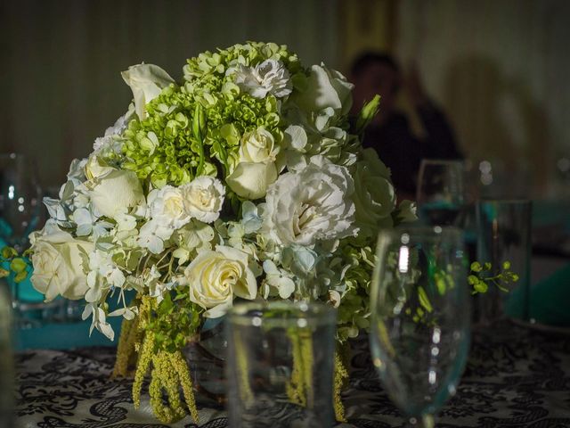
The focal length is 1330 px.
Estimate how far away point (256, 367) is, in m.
0.973
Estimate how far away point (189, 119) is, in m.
1.181
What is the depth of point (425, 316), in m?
1.015
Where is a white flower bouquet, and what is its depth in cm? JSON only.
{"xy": [217, 209], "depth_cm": 113.8}
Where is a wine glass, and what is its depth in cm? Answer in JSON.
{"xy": [441, 192], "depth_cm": 180.0}
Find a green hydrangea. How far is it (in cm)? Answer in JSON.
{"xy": [203, 118], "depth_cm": 117.2}
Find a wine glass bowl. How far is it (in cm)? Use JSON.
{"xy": [420, 317], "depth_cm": 101.5}
